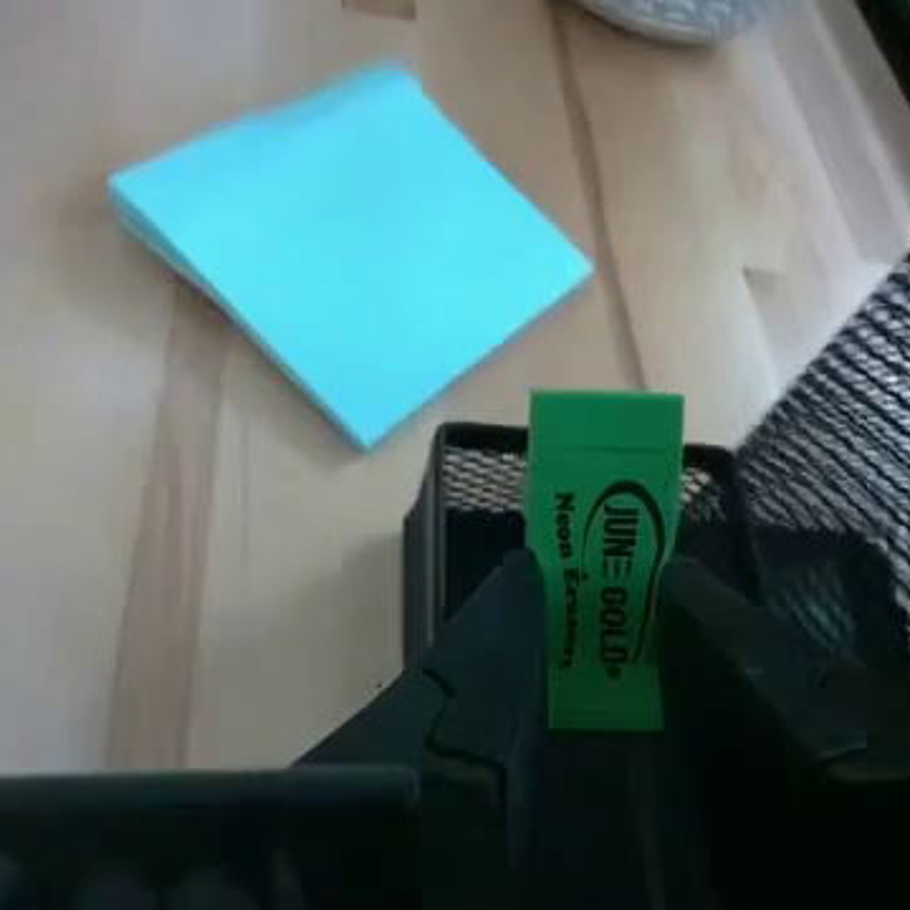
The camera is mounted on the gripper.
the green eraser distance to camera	10.3 cm.
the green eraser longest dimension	4.5 cm.
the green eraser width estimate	1.7 cm.
